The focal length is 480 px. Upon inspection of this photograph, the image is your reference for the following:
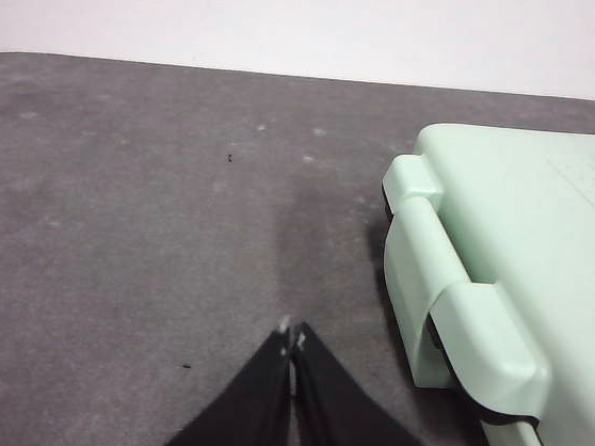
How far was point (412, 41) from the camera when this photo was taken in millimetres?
677

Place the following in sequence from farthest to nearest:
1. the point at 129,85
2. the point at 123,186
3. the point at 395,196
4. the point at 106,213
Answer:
the point at 129,85 → the point at 123,186 → the point at 106,213 → the point at 395,196

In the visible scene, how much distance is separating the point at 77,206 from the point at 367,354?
9.34 inches

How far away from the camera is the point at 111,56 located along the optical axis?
66.2 cm

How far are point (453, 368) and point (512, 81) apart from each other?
2.108 feet

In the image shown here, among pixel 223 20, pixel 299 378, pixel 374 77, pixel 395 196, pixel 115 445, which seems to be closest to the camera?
pixel 299 378

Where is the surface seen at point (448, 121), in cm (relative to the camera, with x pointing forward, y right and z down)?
(59.3, 18.3, -12.4)

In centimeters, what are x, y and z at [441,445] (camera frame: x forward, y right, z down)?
(22.7, 6.7, 10.4)

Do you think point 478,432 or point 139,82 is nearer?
point 478,432

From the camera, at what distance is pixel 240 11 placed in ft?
2.100

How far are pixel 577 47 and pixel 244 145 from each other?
527 millimetres

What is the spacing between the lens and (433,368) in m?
0.242

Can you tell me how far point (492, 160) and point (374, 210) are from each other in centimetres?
12.2

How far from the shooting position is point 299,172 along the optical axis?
443mm

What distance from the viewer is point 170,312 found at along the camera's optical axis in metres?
0.279

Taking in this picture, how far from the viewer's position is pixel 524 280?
0.202 metres

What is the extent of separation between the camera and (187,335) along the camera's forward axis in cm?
26.5

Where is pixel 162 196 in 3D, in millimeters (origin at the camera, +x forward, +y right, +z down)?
(383, -107, -21)

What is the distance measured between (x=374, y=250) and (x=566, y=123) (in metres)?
0.421

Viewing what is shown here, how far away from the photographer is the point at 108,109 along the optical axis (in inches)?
20.46

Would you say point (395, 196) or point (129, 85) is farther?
point (129, 85)

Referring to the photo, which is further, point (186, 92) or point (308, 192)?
point (186, 92)
